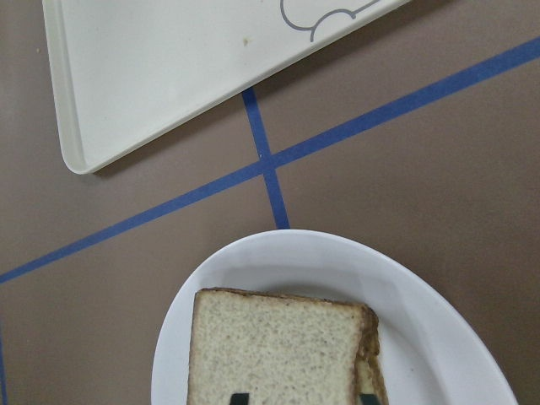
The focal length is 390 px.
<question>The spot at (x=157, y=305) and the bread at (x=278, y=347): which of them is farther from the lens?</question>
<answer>spot at (x=157, y=305)</answer>
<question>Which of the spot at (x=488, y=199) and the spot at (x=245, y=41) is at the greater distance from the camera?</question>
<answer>spot at (x=245, y=41)</answer>
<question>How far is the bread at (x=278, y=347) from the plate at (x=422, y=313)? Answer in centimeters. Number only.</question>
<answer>7.6</answer>
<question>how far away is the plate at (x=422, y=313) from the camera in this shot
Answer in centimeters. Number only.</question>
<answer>19.0</answer>
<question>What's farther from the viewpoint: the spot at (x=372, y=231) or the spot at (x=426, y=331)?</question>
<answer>spot at (x=372, y=231)</answer>
